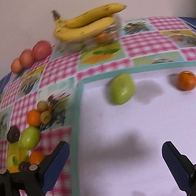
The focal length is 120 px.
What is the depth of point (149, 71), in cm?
20.0
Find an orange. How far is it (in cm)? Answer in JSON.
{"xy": [187, 81], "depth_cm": 16.4}
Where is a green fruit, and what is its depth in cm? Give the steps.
Pixel: (121, 91)
Endpoints: (109, 89), (135, 89)
Size in the image = 135 − 109 = 26 px
Real size ≈ 4.2 cm
Depth = focal length × real size ÷ size in the image = 120 × 4.2 ÷ 26 = 19.4 cm
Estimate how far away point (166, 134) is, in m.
0.159
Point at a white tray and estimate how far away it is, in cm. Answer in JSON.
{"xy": [154, 131], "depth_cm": 16.6}
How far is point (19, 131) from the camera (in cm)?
23.2
